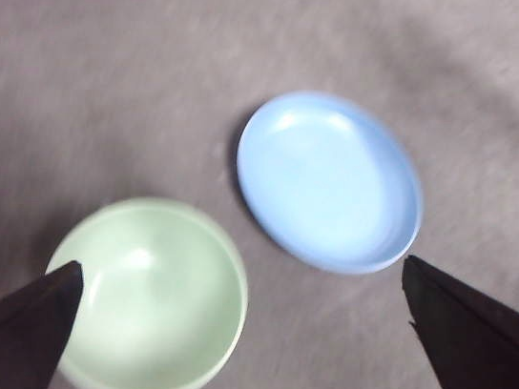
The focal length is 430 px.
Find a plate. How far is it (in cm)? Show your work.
Location: (328, 180)
Edge pixels: (246, 124), (411, 244)
Size in pixels = √((411 - 246)² + (244 - 124)²) = 204 px
Real size ≈ 20.0 cm
Depth = focal length × real size / size in pixels = 430 × 20.0 / 204 = 42.2 cm
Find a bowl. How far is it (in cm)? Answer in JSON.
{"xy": [150, 294], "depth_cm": 34.4}
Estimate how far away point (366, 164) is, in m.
0.476
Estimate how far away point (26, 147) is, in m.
0.377
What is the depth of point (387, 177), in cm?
47.1
